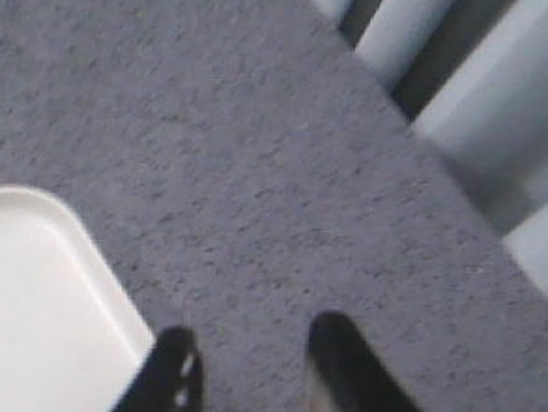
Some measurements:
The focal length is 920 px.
From the camera's viewpoint, is the spot at pixel (64, 139) closer in than the spot at pixel (262, 40)?
Answer: yes
depth from camera for the spot at pixel (331, 197)
(in inches)
Answer: The spot at pixel (331, 197) is at a depth of 19.7 inches.
Depth reading at the spot at pixel (309, 15), in inches?
Answer: Measured from the camera, the spot at pixel (309, 15) is 21.8 inches away.
